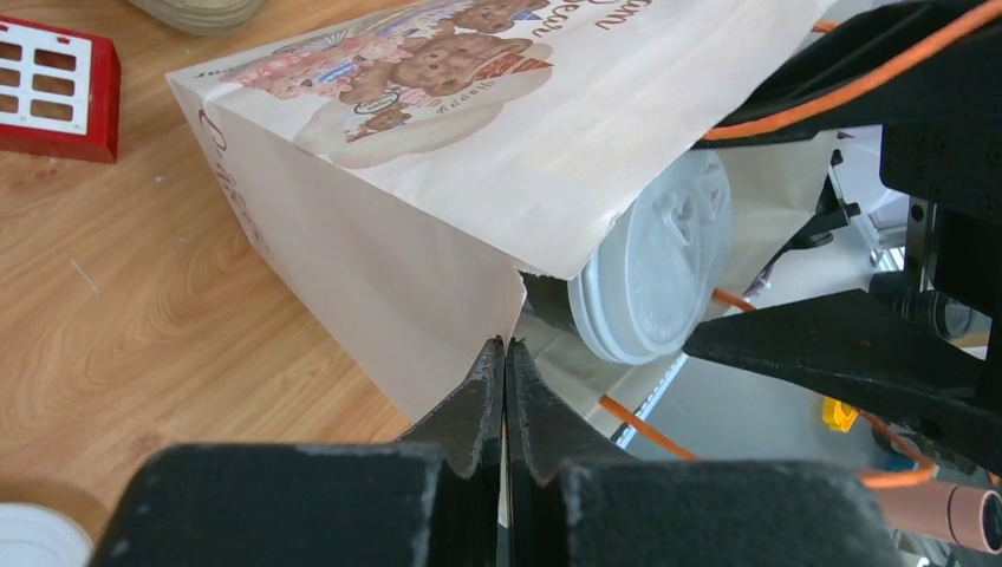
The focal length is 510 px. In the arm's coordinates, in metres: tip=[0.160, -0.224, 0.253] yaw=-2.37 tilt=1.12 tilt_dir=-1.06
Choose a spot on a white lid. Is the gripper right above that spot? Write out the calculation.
White lid: at (642, 288)
Going straight down, the gripper lands at: (449, 352)
Gap right in the picture ≈ 0.049 m
Gap up in the picture ≈ 0.021 m
Picture right, in the arm's axes = (cos(yaw), sin(yaw)) = (cos(-2.37), sin(-2.37)) = (-0.717, -0.697)
Picture up, in the arm's axes = (-sin(yaw), cos(yaw)) = (0.697, -0.717)
Move = gap right × picture right + gap up × picture up = 0.049 × (-0.717, -0.697) + 0.021 × (0.697, -0.717) = (-0.020, -0.049) m
Target = tip + move = (0.160, -0.224) + (-0.020, -0.049) = (0.140, -0.273) m
Length of the move = √((-0.020)² + (-0.049)²) = 0.053 m
Lined up (within 0.02 m)? 0.053 ≥ 0.02, so no
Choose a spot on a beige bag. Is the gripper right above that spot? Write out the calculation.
Beige bag: at (436, 141)
Going straight down, the gripper lands at: (449, 352)
Gap right in the picture ≈ -0.018 m
Gap up in the picture ≈ 0.066 m
Picture right, in the arm's axes = (cos(yaw), sin(yaw)) = (cos(-2.37), sin(-2.37)) = (-0.717, -0.697)
Picture up, in the arm's axes = (-sin(yaw), cos(yaw)) = (0.697, -0.717)
Move = gap right × picture right + gap up × picture up = -0.018 × (-0.717, -0.697) + 0.066 × (0.697, -0.717) = (0.059, -0.035) m
Target = tip + move = (0.160, -0.224) + (0.059, -0.035) = (0.219, -0.259) m
Length of the move = √(0.059² + (-0.035)²) = 0.069 m
Lined up (within 0.02 m)? 0.069 ≥ 0.02, so no
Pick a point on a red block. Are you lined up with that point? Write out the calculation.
Red block: at (60, 67)
Going straight down, the gripper lands at: (449, 352)
Gap right in the picture ≈ -0.166 m
Gap up in the picture ≈ 0.153 m
Picture right, in the arm's axes = (cos(yaw), sin(yaw)) = (cos(-2.37), sin(-2.37)) = (-0.717, -0.697)
Picture up, in the arm's axes = (-sin(yaw), cos(yaw)) = (0.697, -0.717)
Move = gap right × picture right + gap up × picture up = -0.166 × (-0.717, -0.697) + 0.153 × (0.697, -0.717) = (0.226, 0.006) m
Target = tip + move = (0.160, -0.224) + (0.226, 0.006) = (0.386, -0.218) m
Length of the move = √(0.226² + 0.006²) = 0.226 m
Lined up (within 0.02 m)? 0.226 ≥ 0.02, so no
